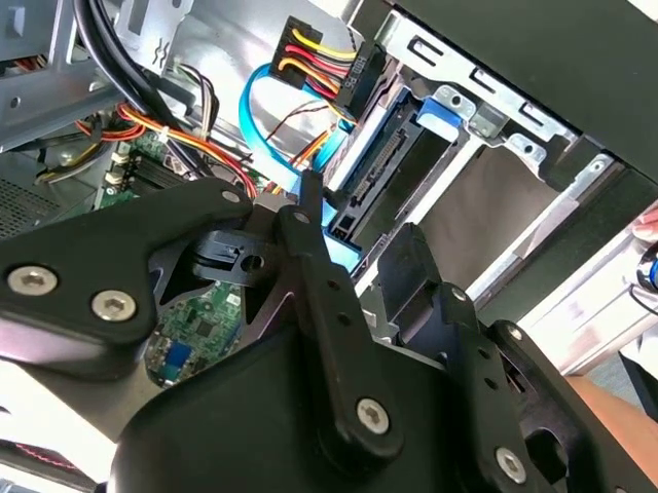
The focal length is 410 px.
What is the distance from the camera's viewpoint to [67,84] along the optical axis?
0.222m

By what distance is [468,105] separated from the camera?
15.2 cm

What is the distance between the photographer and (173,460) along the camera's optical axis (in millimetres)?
54

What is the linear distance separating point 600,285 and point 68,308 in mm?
429

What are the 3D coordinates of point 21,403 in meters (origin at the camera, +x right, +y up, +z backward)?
(-0.048, -0.025, -0.063)

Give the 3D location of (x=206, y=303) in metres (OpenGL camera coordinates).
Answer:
(-0.121, -0.059, -0.404)

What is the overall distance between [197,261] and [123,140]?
233 millimetres

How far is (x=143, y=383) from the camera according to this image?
0.067 m

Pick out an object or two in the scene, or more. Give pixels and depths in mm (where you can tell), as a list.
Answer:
- light blue data cable (246, 112)
- power plug (356, 73): 134 mm

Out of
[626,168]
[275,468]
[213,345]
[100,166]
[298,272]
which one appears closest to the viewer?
[275,468]

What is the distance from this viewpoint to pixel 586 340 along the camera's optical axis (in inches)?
16.10

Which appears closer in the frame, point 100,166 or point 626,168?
point 626,168

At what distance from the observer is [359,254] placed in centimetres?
19.3

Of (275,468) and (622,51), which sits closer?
(275,468)

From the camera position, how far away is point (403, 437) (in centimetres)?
6.4

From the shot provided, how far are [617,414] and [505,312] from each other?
31.2cm

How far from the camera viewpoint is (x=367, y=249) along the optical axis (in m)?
0.196

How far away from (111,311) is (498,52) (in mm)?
132
